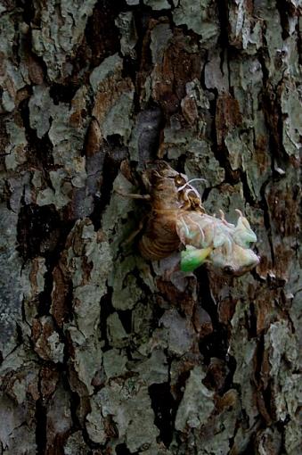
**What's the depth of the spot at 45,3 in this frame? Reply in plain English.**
Estimated at 32.9 centimetres.

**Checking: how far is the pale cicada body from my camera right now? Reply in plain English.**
It's roughly 31.9 centimetres from the lens.

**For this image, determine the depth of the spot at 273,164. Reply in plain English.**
Around 38.9 centimetres.

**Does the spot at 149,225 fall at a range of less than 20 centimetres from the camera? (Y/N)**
N.

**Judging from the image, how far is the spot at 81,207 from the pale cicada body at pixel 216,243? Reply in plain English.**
Best guess: 5.1 centimetres.

